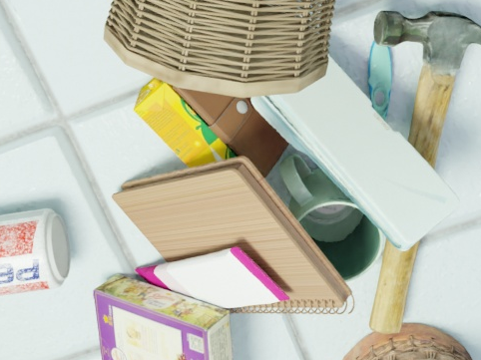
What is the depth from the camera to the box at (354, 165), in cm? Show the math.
Edge pixels: (275, 94), (413, 245)
Actual size across the line of sight ≈ 17.8 cm
Apparent size = √((413 − 275)² + (245 − 94)²) = 205 px
Focal length ≈ 920 px
Depth = focal length × actual size / apparent size = 920 × 17.8 / 205 = 79.9 cm
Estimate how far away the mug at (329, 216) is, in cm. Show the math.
Edge pixels: (284, 156), (370, 266)
Actual size across the line of sight ≈ 13.0 cm
Apparent size = √((370 − 284)² + (266 − 156)²) = 140 px
Depth = focal length × actual size / apparent size = 920 × 13.0 / 140 = 85.4 cm
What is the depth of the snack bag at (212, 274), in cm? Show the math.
Edge pixels: (136, 269), (288, 300)
Actual size across the line of sight ≈ 14.7 cm
Apparent size = √((288 − 136)² + (300 − 269)²) = 155 px
Depth = focal length × actual size / apparent size = 920 × 14.7 / 155 = 87.3 cm
